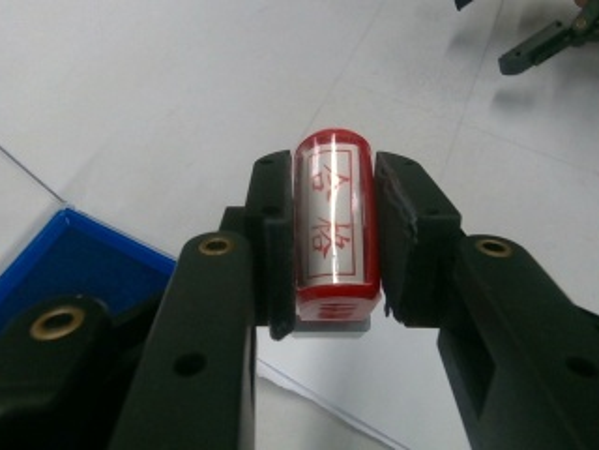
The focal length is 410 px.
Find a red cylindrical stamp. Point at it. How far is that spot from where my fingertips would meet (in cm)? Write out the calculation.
Where the fingertips would meet: pixel (323, 207), depth ~ 10.8 cm
Red cylindrical stamp: pixel (336, 267), depth ~ 9.7 cm
Forward = object depth - fingertip depth = 9.7 - 10.8 = -1.1 cm
Right of the fingertips ~ 0.3 cm
Down from the fingertips ~ 1.5 cm
Total distance = sqrt(forward**2 + right**2 + down**2) = sqrt((-1.1)**2 + 0.3**2 + 1.5**2) = 1.9 cm
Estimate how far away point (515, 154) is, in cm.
26.9
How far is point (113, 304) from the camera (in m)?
0.192
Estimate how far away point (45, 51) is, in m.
0.295
